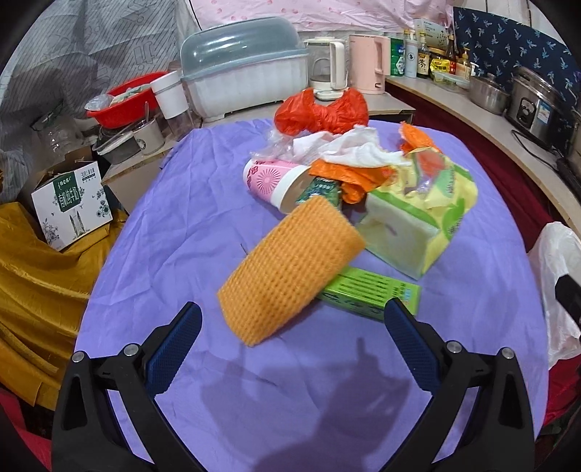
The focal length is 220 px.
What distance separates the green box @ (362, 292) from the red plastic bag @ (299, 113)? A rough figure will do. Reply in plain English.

The distance from the green box @ (362, 292) to the red plastic bag @ (299, 113) is 26 centimetres.

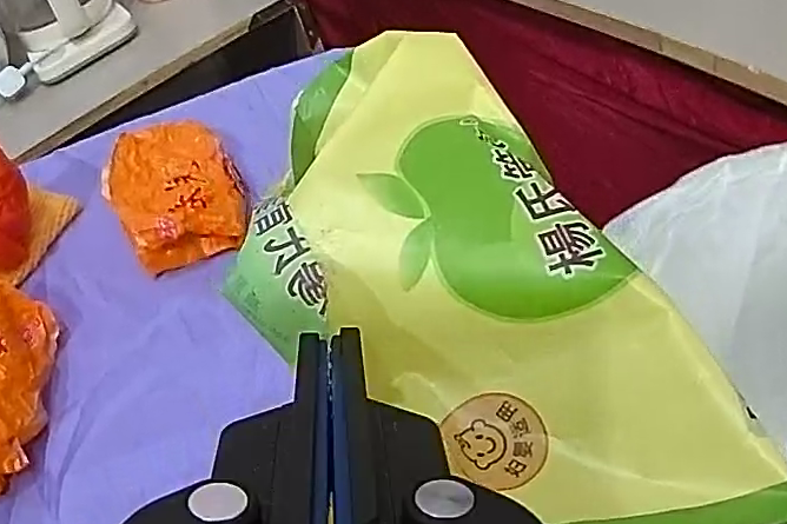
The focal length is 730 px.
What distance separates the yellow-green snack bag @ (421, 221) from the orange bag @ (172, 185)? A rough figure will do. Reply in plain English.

The distance from the yellow-green snack bag @ (421, 221) to the orange bag @ (172, 185) is 38 centimetres.

